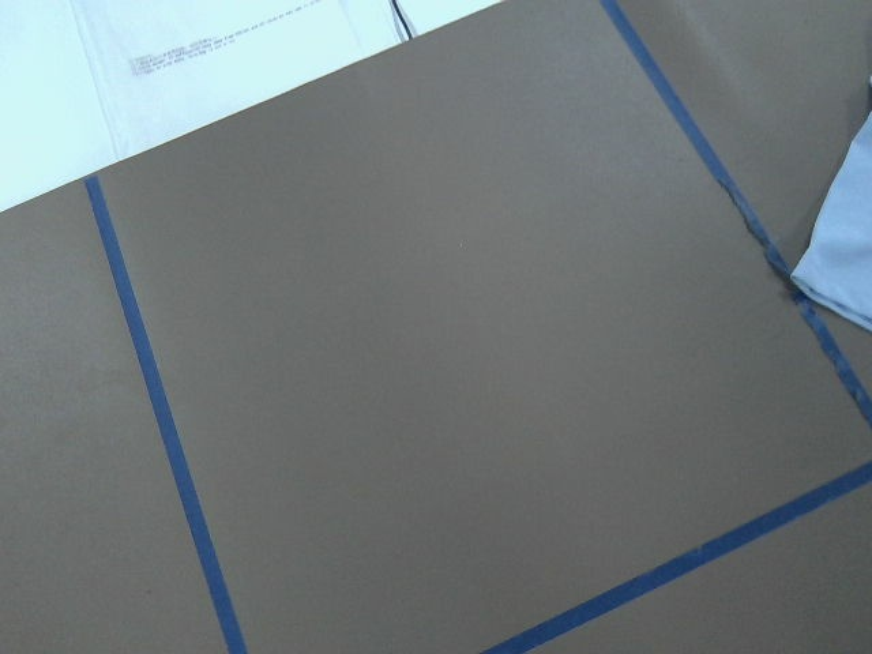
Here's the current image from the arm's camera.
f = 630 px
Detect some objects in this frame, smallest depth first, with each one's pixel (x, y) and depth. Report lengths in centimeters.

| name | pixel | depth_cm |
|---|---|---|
| light blue cloth | [835, 271] | 42.7 |
| white paper sheet | [89, 86] | 62.0 |

